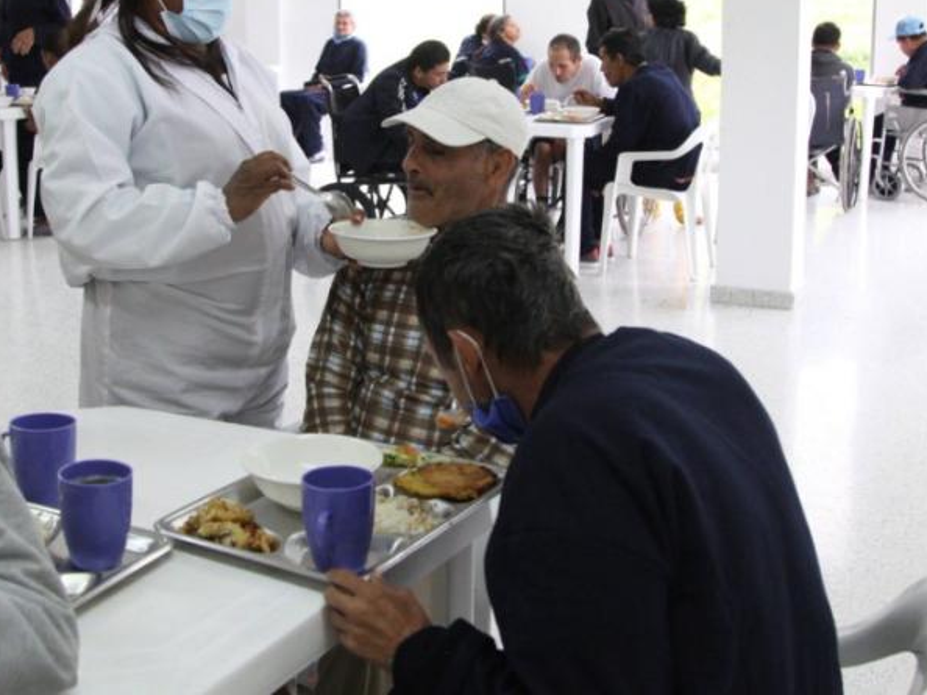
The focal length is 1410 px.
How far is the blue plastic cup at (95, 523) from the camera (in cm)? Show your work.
Edge pixels: (95, 459), (95, 575)
Real size ~ 11.3 cm
Size in pixels = 575 - 459 = 116 px
Distance = focal length * real size / size in pixels = 1410 * 11.3 / 116 = 137.4 cm
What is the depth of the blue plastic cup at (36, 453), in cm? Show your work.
Edge pixels: (41, 412), (41, 505)
Real size ~ 10.6 cm
Size in pixels = 505 - 412 = 93 px
Distance = focal length * real size / size in pixels = 1410 * 10.6 / 93 = 160.7 cm
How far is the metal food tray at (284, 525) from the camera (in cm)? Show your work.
Edge pixels: (157, 523), (488, 505)
Real size ~ 35.4 cm
Size in pixels = sqrt((488 - 157)**2 + (523 - 505)**2) = 331 px
Distance = focal length * real size / size in pixels = 1410 * 35.4 / 331 = 150.8 cm
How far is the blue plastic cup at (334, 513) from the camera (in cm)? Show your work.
Edge pixels: (338, 465), (338, 570)
Real size ~ 10.3 cm
Size in pixels = 570 - 465 = 105 px
Distance = focal length * real size / size in pixels = 1410 * 10.3 / 105 = 138.3 cm
